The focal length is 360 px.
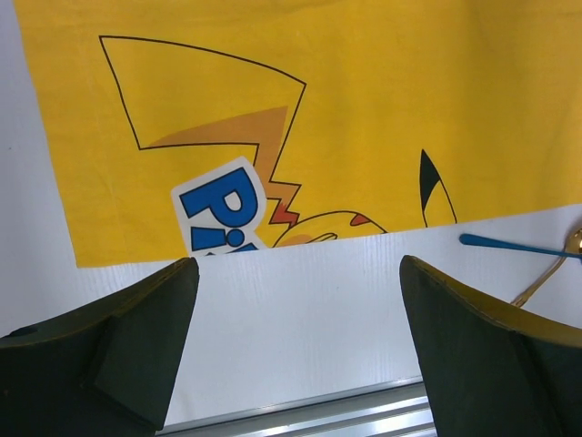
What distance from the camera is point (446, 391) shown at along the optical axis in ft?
0.34

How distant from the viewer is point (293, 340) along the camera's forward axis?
1.226 ft

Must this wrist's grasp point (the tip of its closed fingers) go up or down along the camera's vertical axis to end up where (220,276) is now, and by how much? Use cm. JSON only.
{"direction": "down", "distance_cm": 3.6}

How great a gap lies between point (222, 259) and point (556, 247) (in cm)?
36.5

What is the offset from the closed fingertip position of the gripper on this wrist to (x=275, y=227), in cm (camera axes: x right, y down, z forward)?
(-2.1, -1.1, 19.1)

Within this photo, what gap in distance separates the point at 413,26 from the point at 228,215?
0.24 metres

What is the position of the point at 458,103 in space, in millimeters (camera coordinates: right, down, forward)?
(155, -110, 336)

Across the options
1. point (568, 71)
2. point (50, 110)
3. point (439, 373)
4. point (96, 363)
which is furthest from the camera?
point (568, 71)

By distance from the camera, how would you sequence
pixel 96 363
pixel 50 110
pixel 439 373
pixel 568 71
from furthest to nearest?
pixel 568 71 > pixel 50 110 > pixel 439 373 > pixel 96 363

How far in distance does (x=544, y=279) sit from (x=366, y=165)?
25.5 cm

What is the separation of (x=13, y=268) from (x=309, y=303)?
277 millimetres

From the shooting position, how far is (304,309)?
367 millimetres

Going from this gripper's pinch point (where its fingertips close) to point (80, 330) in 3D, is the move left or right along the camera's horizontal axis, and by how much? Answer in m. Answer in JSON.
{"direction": "left", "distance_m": 0.046}

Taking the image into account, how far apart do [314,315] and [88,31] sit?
324mm

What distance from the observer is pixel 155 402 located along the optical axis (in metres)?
0.11

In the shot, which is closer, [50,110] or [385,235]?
[50,110]

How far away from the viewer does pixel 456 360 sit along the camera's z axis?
96 mm

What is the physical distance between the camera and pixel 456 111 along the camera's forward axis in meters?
0.34

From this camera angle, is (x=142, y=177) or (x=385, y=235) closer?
(x=142, y=177)

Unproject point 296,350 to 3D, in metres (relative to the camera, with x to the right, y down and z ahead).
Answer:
(0.000, 0.140, 0.377)

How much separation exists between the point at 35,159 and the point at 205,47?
173 mm

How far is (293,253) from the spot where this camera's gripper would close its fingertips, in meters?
0.20

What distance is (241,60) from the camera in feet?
0.99

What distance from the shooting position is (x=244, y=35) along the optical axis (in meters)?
0.30

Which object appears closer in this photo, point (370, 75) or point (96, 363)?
point (96, 363)

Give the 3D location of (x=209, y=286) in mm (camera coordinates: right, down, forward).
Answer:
(-84, 65, 346)

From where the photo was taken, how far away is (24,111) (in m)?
0.29
